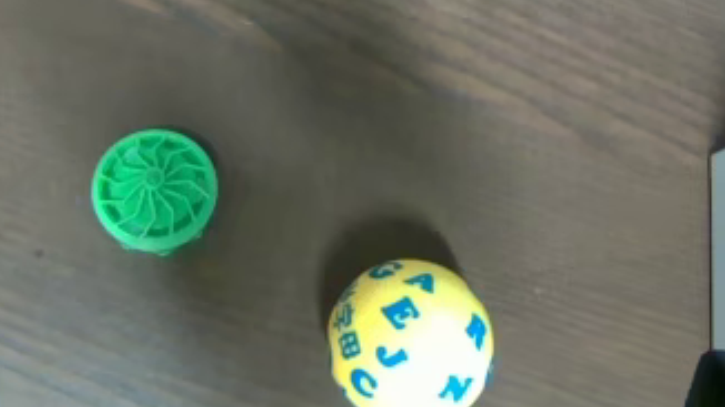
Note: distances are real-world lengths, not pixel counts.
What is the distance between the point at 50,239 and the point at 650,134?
1.005 ft

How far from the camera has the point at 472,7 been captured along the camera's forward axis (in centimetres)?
38.9

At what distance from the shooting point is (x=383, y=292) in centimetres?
27.9

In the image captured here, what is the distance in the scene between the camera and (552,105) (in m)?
0.38

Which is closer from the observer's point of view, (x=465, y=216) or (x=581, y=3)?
(x=465, y=216)

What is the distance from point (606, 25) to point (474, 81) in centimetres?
9.1

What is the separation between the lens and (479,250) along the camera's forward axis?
1.161ft

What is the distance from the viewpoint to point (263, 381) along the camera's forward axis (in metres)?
0.32

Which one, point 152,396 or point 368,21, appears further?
point 368,21

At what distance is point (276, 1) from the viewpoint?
0.36 meters

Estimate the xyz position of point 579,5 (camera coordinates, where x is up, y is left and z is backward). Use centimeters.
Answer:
(11.2, -12.2, -40.5)

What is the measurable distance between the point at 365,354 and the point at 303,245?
77 millimetres

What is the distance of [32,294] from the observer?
0.994 feet

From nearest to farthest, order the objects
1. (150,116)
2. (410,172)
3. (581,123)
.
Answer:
(150,116), (410,172), (581,123)

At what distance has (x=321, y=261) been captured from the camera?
0.34 meters

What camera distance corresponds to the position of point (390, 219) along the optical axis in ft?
1.14

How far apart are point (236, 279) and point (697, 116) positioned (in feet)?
0.87

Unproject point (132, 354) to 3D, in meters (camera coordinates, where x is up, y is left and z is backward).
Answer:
(-0.063, 0.097, -0.306)

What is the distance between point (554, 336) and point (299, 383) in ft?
0.40

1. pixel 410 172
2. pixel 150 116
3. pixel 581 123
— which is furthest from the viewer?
pixel 581 123

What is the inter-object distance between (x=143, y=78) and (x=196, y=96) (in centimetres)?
2.7

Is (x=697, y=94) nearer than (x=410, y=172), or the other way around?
(x=410, y=172)

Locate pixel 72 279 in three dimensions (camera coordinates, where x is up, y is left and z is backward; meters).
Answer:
(-0.032, 0.125, -0.308)
